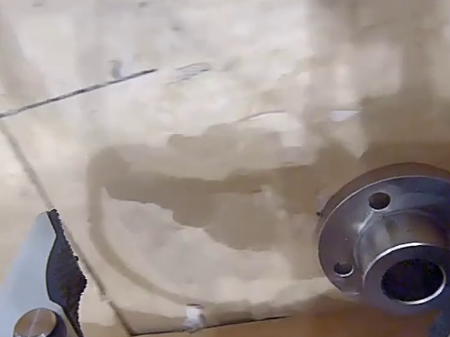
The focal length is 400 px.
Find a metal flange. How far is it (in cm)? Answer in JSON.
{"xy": [393, 248], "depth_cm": 11.8}
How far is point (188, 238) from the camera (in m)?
0.15
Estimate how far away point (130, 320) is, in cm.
17.9
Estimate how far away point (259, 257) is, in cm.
15.0
